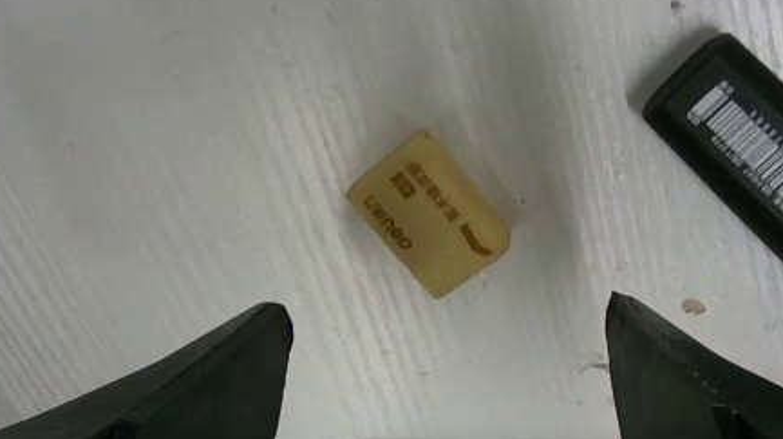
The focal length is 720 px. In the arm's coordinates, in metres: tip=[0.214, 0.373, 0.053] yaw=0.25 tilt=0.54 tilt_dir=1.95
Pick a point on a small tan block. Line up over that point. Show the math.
Small tan block: at (418, 199)
Where the gripper would land: (453, 290)
Error right in the image ~ -0.007 m
Error up in the image ~ 0.021 m
Image right, in the arm's axes = (cos(yaw), sin(yaw)) = (cos(0.25), sin(0.25)) = (0.969, 0.247)
Image up, in the arm's axes = (-sin(yaw), cos(yaw)) = (-0.247, 0.969)
Move = error right * image right + error up * image up = -0.007 * (0.969, 0.247) + 0.021 * (-0.247, 0.969) = (-0.012, 0.019) m
New position = tip + move = (0.214, 0.373) + (-0.012, 0.019) = (0.202, 0.392) m
Distance to move = sqrt((-0.012)**2 + 0.019**2) = 0.022 m
Lined up already (within 0.02 m)? 0.022 >= 0.02, so no
